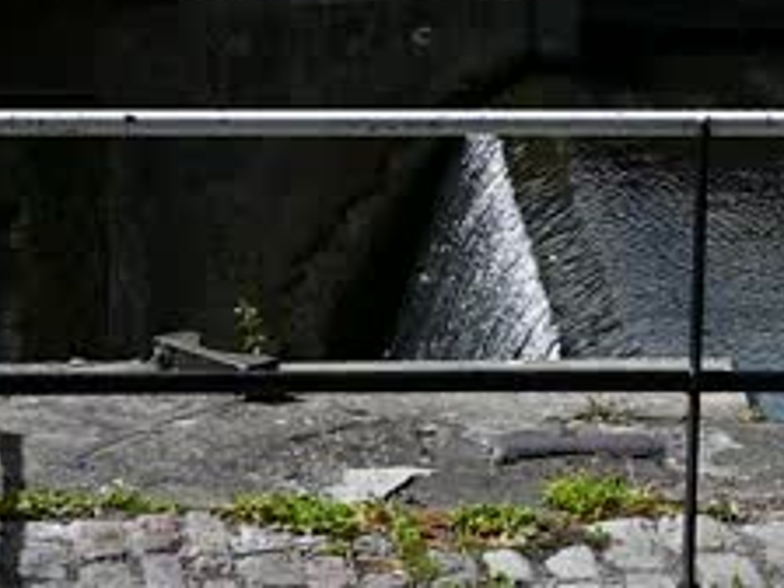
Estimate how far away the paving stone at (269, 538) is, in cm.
934.1
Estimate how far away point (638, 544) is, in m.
9.408
